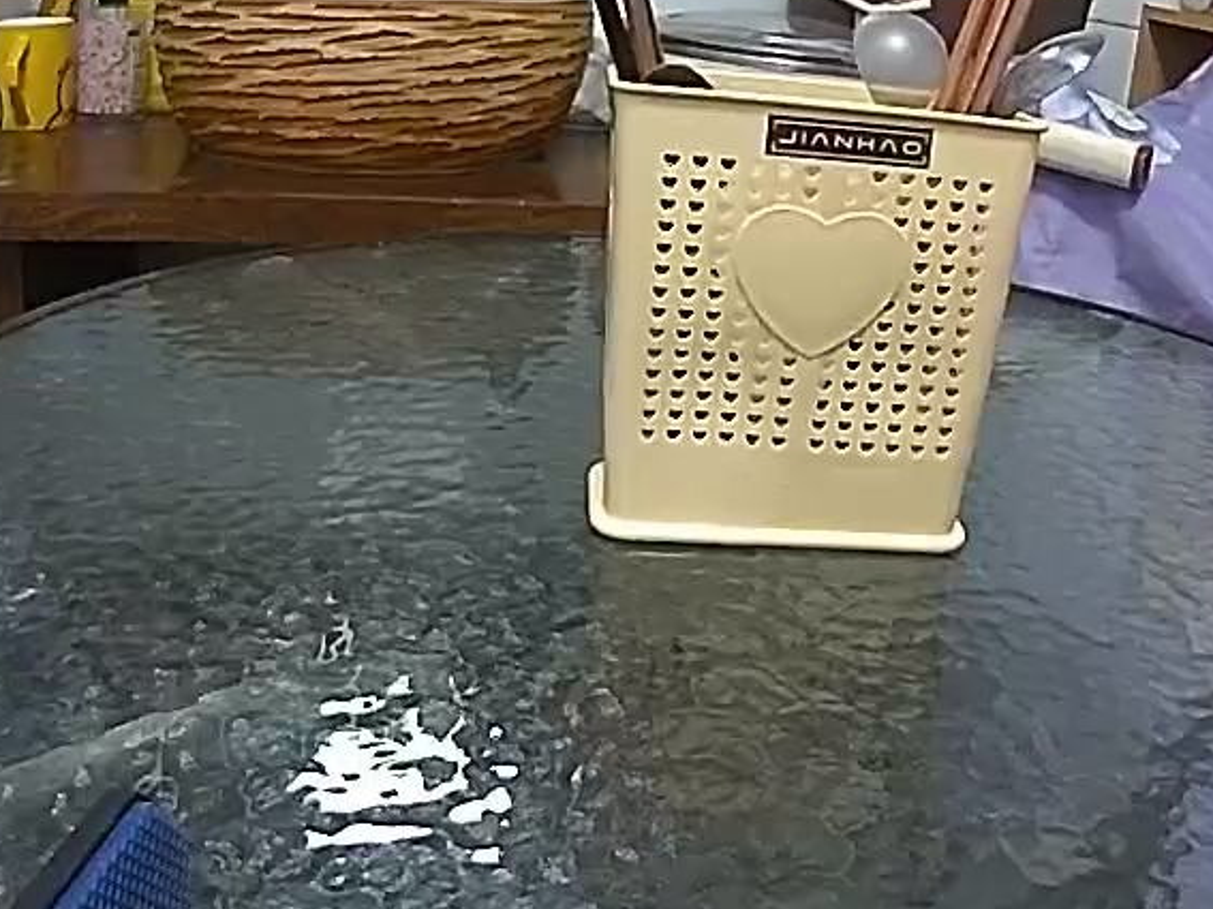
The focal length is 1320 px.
In the photo, is the cream perforated utensil holder at (805, 328) right or left of the woven basin at (377, 69)? right
Image question: is the woven basin at (377, 69) up or down from the cream perforated utensil holder at (805, 328)? up
Would a finger opening of 50 mm be too small for the cream perforated utensil holder at (805, 328)? Reply YES or NO. YES
